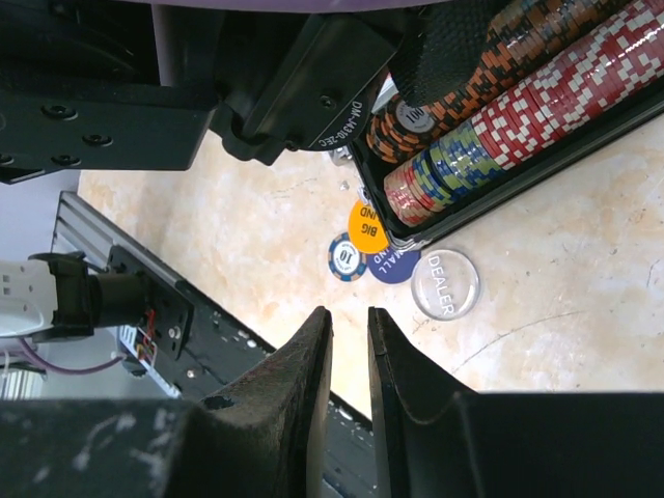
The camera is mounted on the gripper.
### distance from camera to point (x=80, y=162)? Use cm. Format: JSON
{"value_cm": 12.3}

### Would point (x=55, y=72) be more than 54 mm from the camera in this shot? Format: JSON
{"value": true}

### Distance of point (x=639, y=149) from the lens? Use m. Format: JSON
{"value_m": 0.236}

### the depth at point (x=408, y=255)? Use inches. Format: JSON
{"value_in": 13.0}

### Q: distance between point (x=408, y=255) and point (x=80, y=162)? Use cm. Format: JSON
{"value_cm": 24.2}

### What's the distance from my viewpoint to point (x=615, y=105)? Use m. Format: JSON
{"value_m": 0.219}

